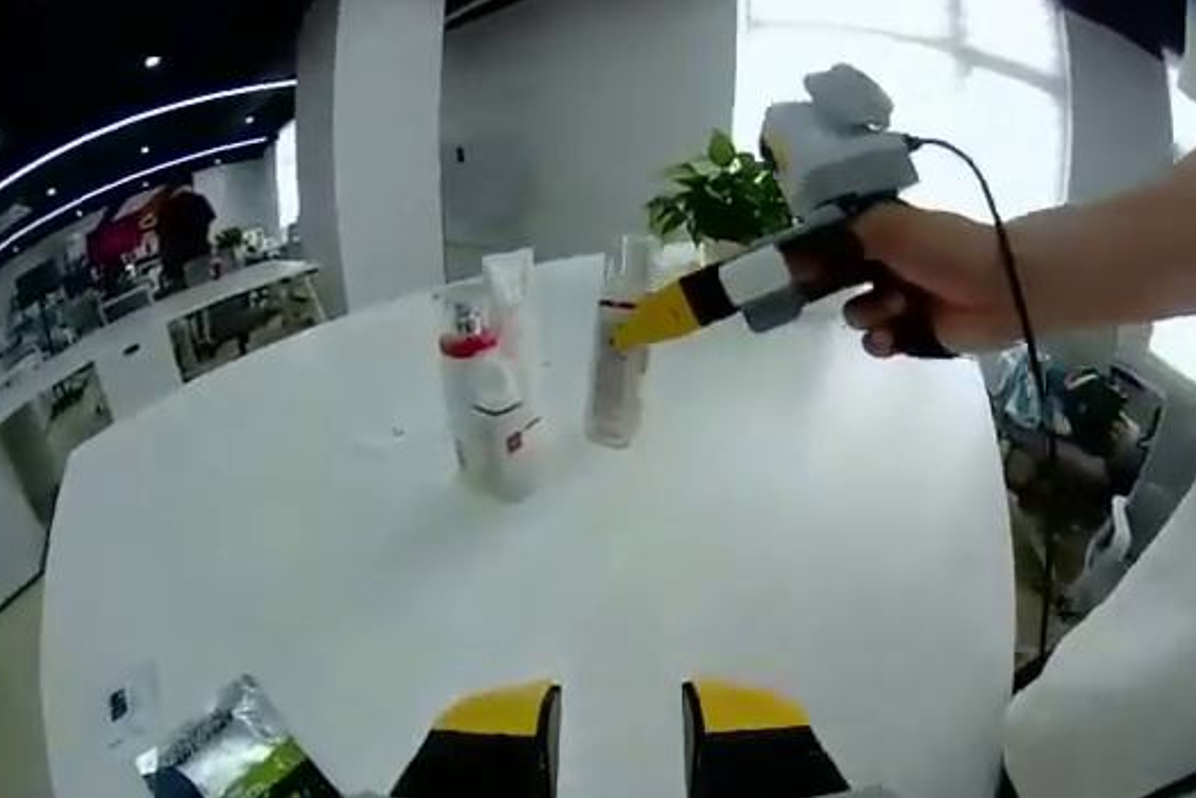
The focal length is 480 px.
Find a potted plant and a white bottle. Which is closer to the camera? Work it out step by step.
Potted plant: pixel (724, 205), depth ≈ 89.4 cm
White bottle: pixel (615, 410), depth ≈ 26.9 cm
Comparison: 26.9 < 89.4
Closer: white bottle
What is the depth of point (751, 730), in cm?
8.0
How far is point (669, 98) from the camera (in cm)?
204.6
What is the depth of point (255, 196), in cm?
388.6
